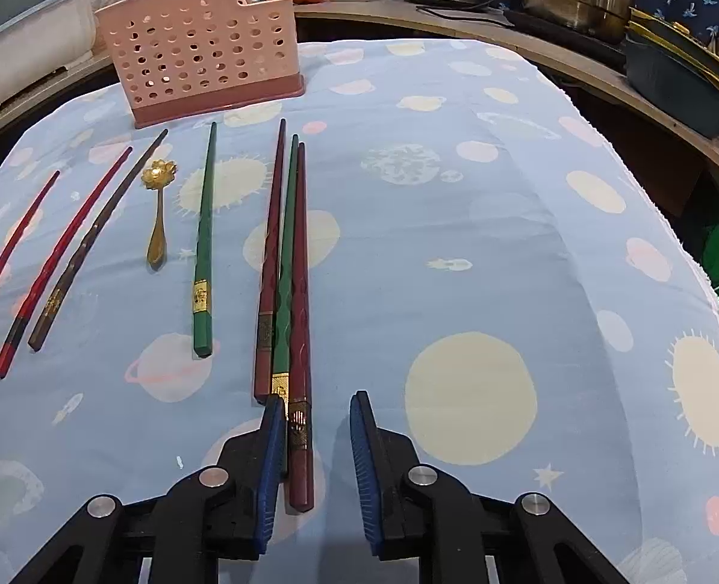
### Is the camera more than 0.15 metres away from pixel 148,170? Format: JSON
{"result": true}

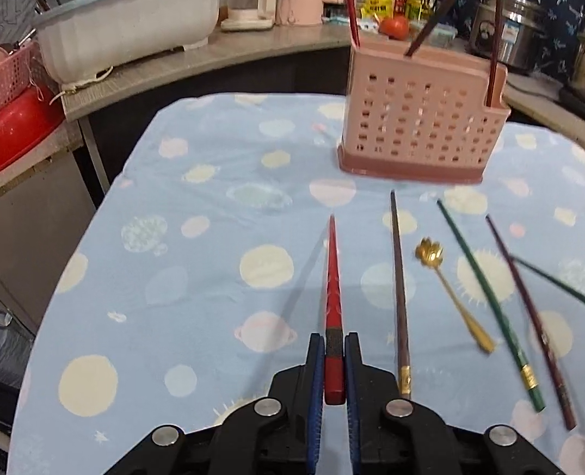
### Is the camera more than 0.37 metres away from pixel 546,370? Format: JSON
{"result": false}

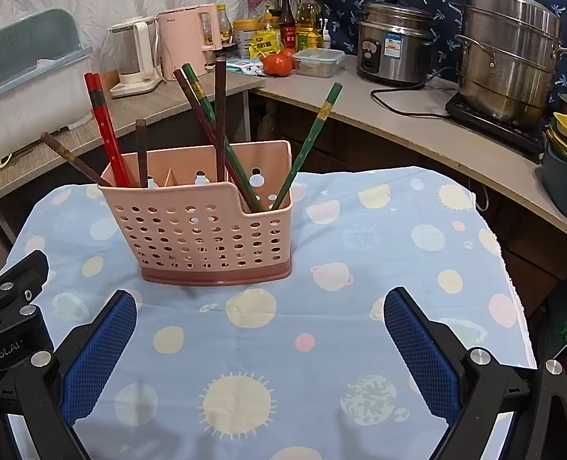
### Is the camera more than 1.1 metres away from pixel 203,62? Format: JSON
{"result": false}

